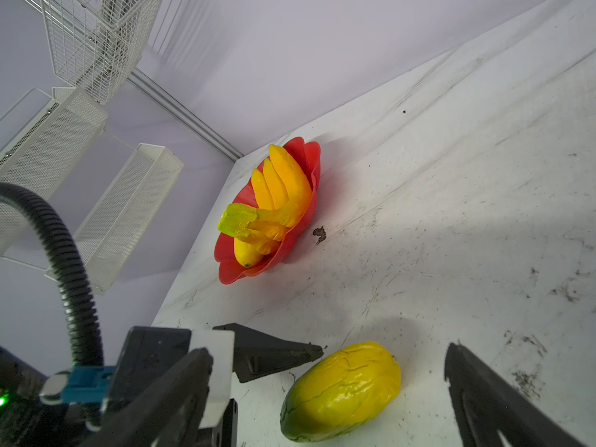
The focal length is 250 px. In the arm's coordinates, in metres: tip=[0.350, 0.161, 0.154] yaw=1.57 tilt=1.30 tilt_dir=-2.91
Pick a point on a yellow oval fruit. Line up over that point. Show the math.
Yellow oval fruit: pixel (350, 385)
Where the gripper would land: (451, 406)
Error right in the picture ≈ -0.050 m
Error up in the picture ≈ 0.011 m
Picture right, in the arm's axes = (cos(yaw), sin(yaw)) = (cos(1.57), sin(1.57)) = (0.001, 1.000)
Picture up, in the arm's axes = (-sin(yaw), cos(yaw)) = (-1.000, 0.001)
Move = error right × picture right + error up × picture up = -0.050 × (0.001, 1.000) + 0.011 × (-1.000, 0.001) = (-0.011, -0.050) m
Goal = tip + move = (0.350, 0.161) + (-0.011, -0.050) = (0.339, 0.111) m
Length of the move = √((-0.011)² + (-0.050)²) = 0.051 m
Already lined up (within 0.02 m)? 0.051 ≥ 0.02, so no
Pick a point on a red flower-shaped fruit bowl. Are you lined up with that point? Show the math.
Red flower-shaped fruit bowl: pixel (303, 151)
Where the gripper would land: (451, 406)
Error right in the picture ≈ -0.111 m
Error up in the picture ≈ 0.337 m
Picture right, in the arm's axes = (cos(yaw), sin(yaw)) = (cos(1.57), sin(1.57)) = (0.001, 1.000)
Picture up, in the arm's axes = (-sin(yaw), cos(yaw)) = (-1.000, 0.001)
Move = error right × picture right + error up × picture up = -0.111 × (0.001, 1.000) + 0.337 × (-1.000, 0.001) = (-0.337, -0.111) m
Goal = tip + move = (0.350, 0.161) + (-0.337, -0.111) = (0.013, 0.050) m
Length of the move = √((-0.337)² + (-0.111)²) = 0.355 m
Lined up (within 0.02 m)? 0.355 ≥ 0.02, so no
